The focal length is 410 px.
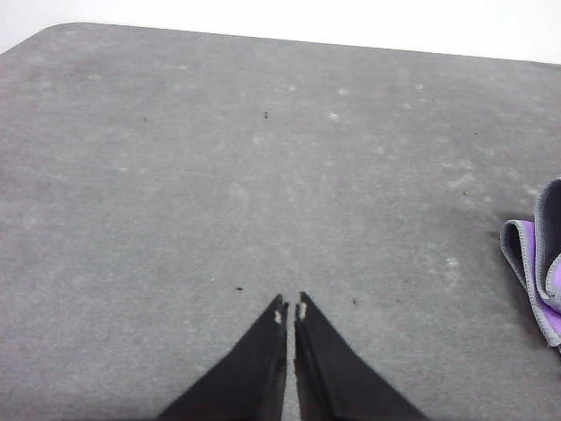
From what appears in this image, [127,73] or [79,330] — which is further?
[127,73]

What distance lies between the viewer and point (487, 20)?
64.7 cm

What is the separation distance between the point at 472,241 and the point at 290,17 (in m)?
0.495

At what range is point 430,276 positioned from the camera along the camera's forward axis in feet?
0.916

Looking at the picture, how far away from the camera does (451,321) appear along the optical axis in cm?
25.0

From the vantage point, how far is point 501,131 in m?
0.465

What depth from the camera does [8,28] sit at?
66.9cm

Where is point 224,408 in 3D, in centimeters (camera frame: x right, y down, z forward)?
(-0.9, 3.4, 7.0)

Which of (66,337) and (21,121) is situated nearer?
(66,337)

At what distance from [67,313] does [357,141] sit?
12.02 inches

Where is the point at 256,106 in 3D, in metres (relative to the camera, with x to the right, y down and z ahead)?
(-0.028, -0.120, 0.472)

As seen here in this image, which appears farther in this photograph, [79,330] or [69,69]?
[69,69]

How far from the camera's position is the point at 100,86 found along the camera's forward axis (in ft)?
1.563

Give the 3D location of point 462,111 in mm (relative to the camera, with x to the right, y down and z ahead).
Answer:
(226, -122, 502)

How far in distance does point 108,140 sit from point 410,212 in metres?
0.280

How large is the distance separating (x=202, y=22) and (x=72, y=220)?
48.1 centimetres

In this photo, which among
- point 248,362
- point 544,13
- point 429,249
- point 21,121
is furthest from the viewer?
point 544,13

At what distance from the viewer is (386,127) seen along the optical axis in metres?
0.452

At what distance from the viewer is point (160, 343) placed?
0.225 m

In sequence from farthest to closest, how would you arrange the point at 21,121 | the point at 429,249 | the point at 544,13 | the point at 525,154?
1. the point at 544,13
2. the point at 525,154
3. the point at 21,121
4. the point at 429,249

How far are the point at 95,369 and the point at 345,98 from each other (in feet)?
1.346

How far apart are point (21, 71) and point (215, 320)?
436 mm

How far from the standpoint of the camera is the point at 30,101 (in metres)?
0.433
